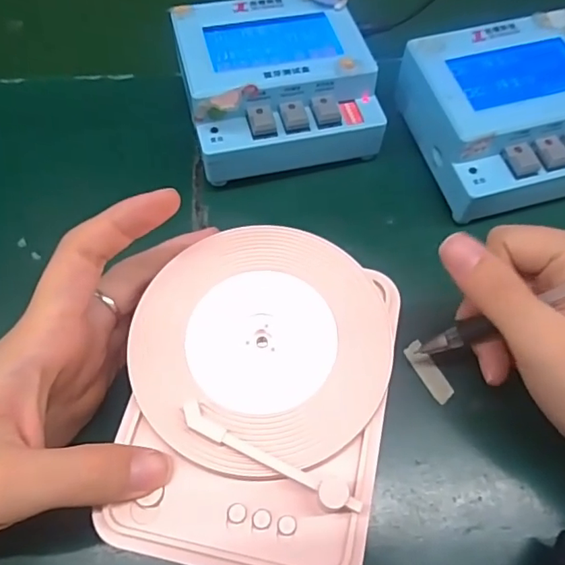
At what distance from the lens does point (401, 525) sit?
0.725ft

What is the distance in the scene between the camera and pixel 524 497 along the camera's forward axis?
22.4 centimetres

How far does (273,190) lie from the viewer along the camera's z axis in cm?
30.5

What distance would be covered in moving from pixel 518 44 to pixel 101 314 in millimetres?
261

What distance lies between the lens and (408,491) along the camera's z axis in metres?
0.227

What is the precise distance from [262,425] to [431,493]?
0.295 ft

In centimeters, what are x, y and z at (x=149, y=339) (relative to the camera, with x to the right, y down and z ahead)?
(-5.2, 2.2, 20.7)

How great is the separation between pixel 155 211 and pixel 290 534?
12.5 cm

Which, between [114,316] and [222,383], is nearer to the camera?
[222,383]

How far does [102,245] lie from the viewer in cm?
19.6

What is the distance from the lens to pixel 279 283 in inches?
8.63

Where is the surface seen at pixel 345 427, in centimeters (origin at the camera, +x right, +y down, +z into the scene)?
(2.3, 5.3, 19.2)

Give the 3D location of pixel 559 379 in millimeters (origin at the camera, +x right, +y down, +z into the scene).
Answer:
(99, 35, 185)

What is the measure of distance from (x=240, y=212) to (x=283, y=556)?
0.179 meters

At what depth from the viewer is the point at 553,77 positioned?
0.914 feet

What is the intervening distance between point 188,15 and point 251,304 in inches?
7.16

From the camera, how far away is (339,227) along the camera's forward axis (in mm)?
293

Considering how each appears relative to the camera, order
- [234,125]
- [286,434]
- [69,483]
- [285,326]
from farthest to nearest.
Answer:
[234,125], [285,326], [286,434], [69,483]

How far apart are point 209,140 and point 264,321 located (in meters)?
0.112

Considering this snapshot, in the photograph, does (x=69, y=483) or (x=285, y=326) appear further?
(x=285, y=326)

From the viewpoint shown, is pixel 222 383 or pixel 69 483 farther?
pixel 222 383

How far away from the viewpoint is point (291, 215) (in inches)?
11.73

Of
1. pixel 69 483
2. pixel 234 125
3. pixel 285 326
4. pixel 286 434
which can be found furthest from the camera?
pixel 234 125
